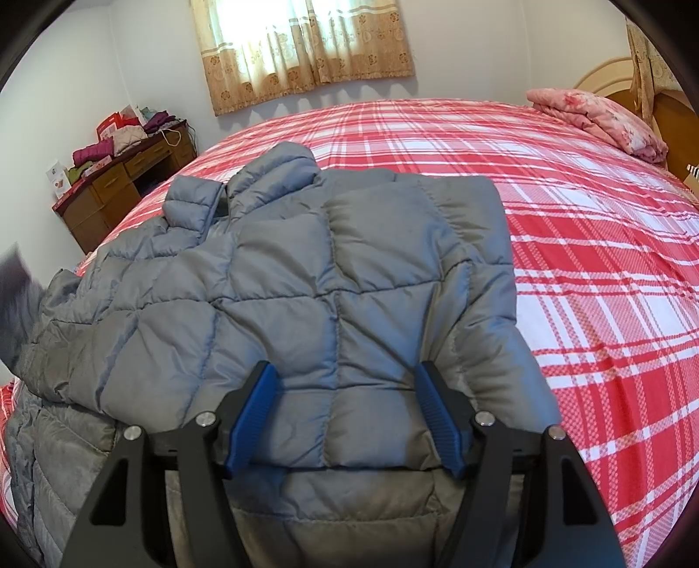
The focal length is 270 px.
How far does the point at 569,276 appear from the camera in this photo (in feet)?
0.455

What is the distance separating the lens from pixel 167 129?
1421 mm

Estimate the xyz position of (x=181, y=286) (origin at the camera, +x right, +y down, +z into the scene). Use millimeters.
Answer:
(-112, -7, 163)

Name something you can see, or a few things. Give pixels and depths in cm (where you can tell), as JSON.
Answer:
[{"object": "pink floral quilt", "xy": [602, 117]}, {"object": "wooden desk", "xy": [122, 187]}, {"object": "grey quilted puffer jacket", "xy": [305, 279], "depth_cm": 14.2}, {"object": "curtained window", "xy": [305, 44]}]

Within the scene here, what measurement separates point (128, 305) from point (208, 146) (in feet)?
7.617

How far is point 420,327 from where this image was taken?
119mm

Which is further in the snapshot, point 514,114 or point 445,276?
point 514,114

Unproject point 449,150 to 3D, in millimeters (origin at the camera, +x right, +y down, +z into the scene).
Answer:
(160, -218, 329)

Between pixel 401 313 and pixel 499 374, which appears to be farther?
pixel 401 313

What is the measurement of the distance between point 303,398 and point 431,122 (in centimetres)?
62.2

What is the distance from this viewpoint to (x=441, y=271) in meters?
0.128

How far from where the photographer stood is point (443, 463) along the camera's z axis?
66 millimetres

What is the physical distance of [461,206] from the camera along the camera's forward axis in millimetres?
145

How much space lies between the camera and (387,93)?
1.497 metres

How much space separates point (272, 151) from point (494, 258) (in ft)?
0.864

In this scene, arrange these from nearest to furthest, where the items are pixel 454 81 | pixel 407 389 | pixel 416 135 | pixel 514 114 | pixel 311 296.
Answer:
pixel 407 389 < pixel 311 296 < pixel 416 135 < pixel 514 114 < pixel 454 81

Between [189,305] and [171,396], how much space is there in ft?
0.205

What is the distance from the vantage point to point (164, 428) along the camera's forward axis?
0.100 metres
